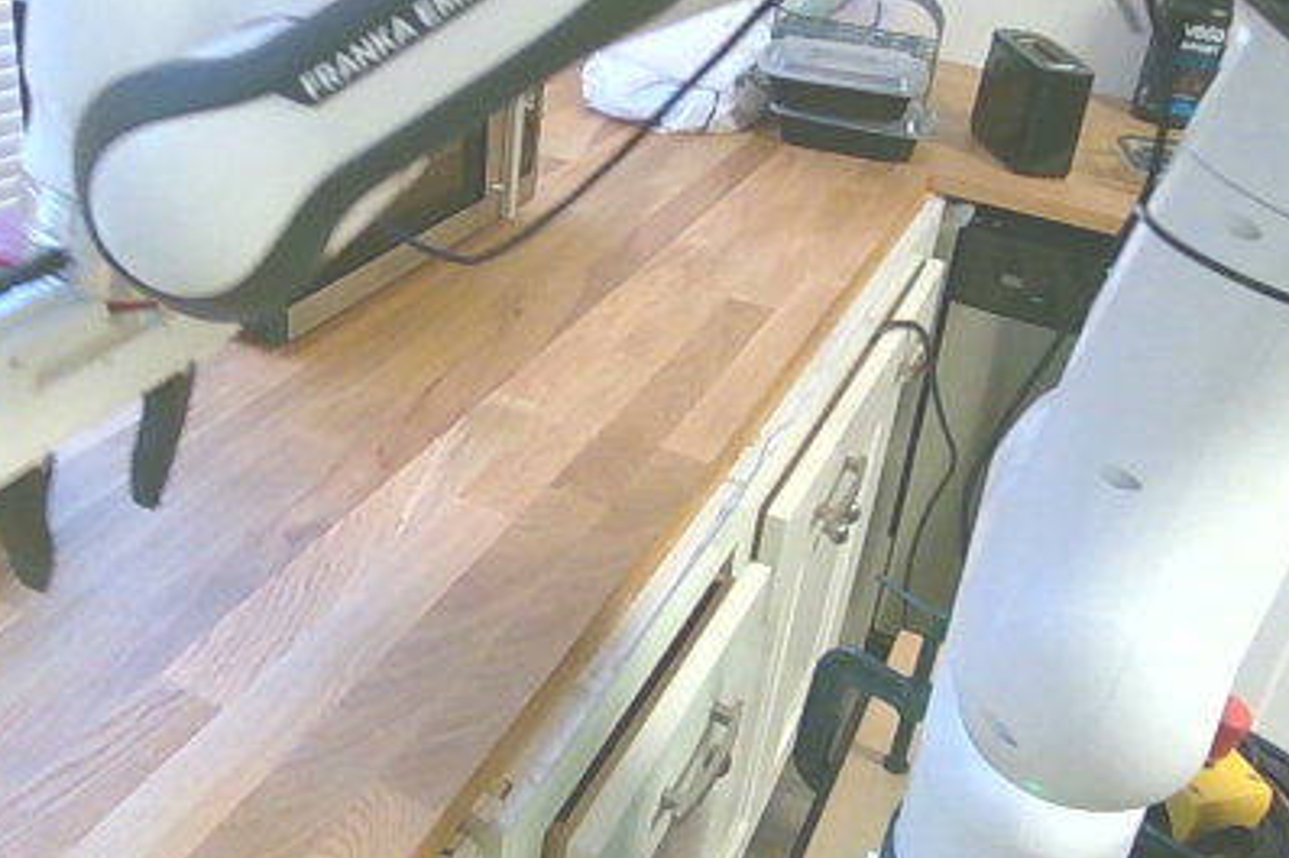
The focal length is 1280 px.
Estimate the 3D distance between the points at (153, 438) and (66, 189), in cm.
19.7
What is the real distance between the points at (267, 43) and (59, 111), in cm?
10.6
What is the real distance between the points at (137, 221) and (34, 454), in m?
0.18
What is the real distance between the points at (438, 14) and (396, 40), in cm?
1.7
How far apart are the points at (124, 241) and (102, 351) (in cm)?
16.2
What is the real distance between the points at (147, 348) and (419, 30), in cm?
28.6
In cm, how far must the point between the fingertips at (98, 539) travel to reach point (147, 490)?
4.1
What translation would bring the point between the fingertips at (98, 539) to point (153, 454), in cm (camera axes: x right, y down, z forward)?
2.3, -4.3, 1.8
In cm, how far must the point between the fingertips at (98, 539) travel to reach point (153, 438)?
6.0
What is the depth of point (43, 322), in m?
0.56
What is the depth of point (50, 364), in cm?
56.3
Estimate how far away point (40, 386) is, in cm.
56.2
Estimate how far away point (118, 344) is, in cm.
61.2
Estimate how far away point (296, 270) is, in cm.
46.2
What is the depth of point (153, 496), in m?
0.72
